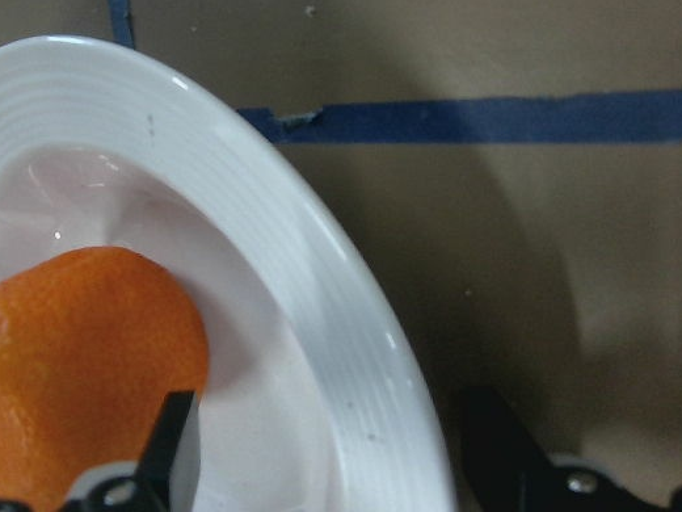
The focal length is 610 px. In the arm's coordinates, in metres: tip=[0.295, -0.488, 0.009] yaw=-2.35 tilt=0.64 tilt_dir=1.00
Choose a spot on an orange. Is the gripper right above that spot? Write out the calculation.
Orange: at (54, 370)
Where the gripper would land: (328, 416)
Error right in the picture ≈ -0.051 m
Error up in the picture ≈ 0.019 m
Picture right, in the arm's axes = (cos(yaw), sin(yaw)) = (cos(-2.35), sin(-2.35)) = (-0.703, -0.711)
Picture up, in the arm's axes = (-sin(yaw), cos(yaw)) = (0.711, -0.703)
Move = error right × picture right + error up × picture up = -0.051 × (-0.703, -0.711) + 0.019 × (0.711, -0.703) = (0.049, 0.023) m
New position = tip + move = (0.295, -0.488) + (0.049, 0.023) = (0.344, -0.465) m
Distance to move = √(0.049² + 0.023²) = 0.054 m
Lined up (within 0.02 m)? 0.054 ≥ 0.02, so no
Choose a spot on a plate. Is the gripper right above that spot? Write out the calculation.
Plate: at (68, 143)
Where the gripper would land: (328, 416)
Error right in the picture ≈ -0.076 m
Error up in the picture ≈ 0.070 m
Picture right, in the arm's axes = (cos(yaw), sin(yaw)) = (cos(-2.35), sin(-2.35)) = (-0.703, -0.711)
Picture up, in the arm's axes = (-sin(yaw), cos(yaw)) = (0.711, -0.703)
Move = error right × picture right + error up × picture up = -0.076 × (-0.703, -0.711) + 0.070 × (0.711, -0.703) = (0.103, 0.005) m
New position = tip + move = (0.295, -0.488) + (0.103, 0.005) = (0.398, -0.483) m
Distance to move = √(0.103² + 0.005²) = 0.103 m
Lined up (within 0.02 m)? 0.103 ≥ 0.02, so no
